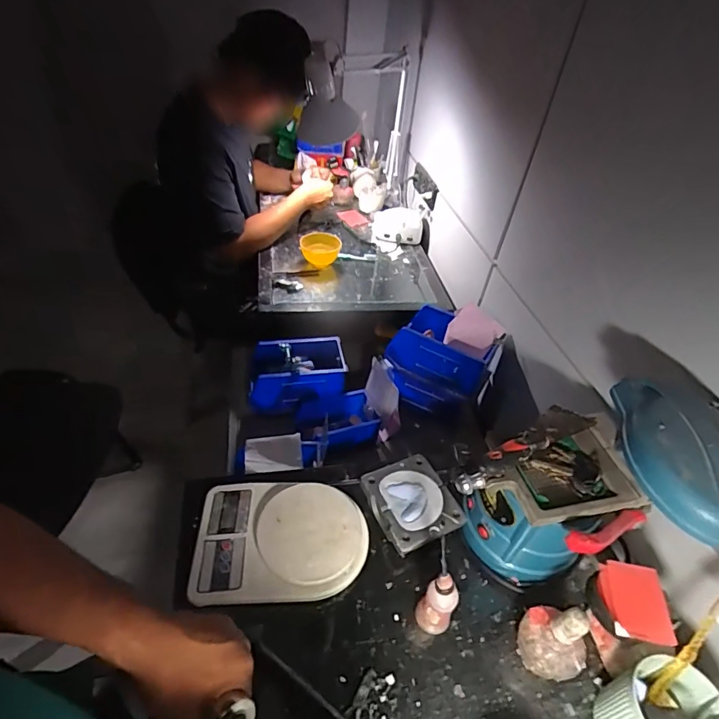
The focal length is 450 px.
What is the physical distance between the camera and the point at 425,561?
26.23 inches

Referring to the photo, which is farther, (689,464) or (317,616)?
(317,616)

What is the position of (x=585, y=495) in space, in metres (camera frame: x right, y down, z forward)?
(0.287, 0.174, 0.571)

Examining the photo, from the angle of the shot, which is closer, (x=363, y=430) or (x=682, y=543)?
(x=682, y=543)

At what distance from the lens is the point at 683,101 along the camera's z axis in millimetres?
761

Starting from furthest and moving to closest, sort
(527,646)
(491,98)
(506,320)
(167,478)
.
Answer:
1. (167,478)
2. (491,98)
3. (506,320)
4. (527,646)

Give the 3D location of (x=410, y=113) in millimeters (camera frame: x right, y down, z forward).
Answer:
(151, -732, 1331)

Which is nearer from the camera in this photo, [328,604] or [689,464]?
[689,464]

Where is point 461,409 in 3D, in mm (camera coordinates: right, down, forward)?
(241, 119, 1056)

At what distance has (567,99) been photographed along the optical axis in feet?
2.517

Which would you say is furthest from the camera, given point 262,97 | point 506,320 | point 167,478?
point 167,478

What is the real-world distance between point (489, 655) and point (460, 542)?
151mm

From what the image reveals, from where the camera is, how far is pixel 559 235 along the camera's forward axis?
0.974 meters

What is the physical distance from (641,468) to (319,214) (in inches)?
45.42

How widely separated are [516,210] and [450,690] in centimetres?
84.4

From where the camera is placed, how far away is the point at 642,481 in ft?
1.511

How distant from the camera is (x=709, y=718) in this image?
46.1 centimetres

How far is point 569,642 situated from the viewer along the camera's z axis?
500mm

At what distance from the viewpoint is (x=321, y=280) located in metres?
1.207

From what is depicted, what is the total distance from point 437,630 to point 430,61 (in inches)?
51.77

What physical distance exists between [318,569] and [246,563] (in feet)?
0.305

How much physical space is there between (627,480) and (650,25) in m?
0.687

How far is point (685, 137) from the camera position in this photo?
80.4 cm
